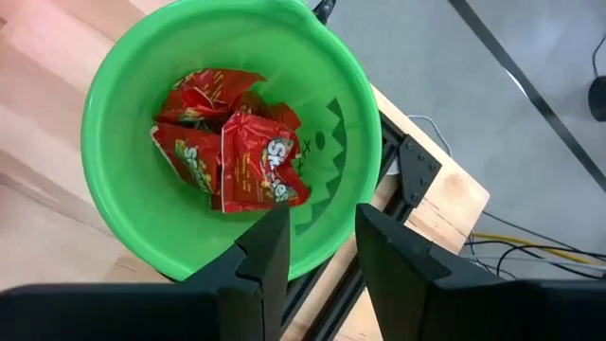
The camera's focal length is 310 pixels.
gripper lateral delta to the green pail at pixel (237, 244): left 2.6 centimetres
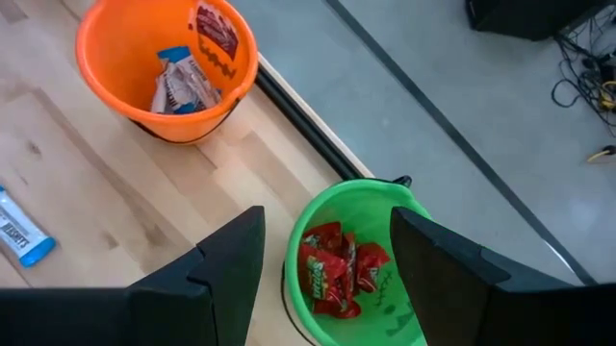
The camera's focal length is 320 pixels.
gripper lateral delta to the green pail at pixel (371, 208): right 6.3 centimetres
